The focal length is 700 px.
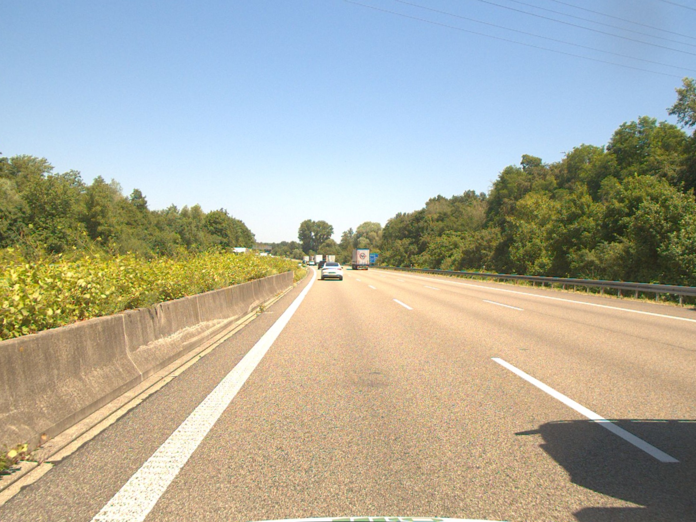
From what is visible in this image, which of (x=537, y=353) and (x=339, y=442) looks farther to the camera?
(x=537, y=353)

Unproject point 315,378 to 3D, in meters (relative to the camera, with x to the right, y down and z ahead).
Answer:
(-0.44, 1.48, 9.34)

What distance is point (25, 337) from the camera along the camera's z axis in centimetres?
636

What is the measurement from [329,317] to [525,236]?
48377 millimetres

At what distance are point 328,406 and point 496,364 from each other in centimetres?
399

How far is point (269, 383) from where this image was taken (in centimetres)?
898

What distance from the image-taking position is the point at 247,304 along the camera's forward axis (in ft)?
68.8

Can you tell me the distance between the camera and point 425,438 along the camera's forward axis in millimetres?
6199

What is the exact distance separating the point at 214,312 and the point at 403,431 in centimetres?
961

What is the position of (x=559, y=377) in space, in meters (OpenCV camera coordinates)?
(2.85, 1.49, 9.47)

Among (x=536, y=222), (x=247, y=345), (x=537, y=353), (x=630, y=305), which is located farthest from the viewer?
(x=536, y=222)

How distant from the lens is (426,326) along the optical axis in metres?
16.9

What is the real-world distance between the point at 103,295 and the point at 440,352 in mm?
5885

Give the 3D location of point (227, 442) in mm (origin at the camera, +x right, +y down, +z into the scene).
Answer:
(-1029, 1480, 6012)

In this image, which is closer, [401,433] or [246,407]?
[401,433]

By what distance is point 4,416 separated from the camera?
5.47 m

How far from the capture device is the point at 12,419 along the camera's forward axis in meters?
5.59

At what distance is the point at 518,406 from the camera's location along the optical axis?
7627 millimetres

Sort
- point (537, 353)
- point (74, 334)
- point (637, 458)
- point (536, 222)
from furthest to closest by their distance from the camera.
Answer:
point (536, 222) → point (537, 353) → point (74, 334) → point (637, 458)

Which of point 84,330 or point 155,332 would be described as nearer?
point 84,330

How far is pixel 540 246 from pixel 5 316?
6113cm

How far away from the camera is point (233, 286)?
19586mm

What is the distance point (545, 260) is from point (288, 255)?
894 inches
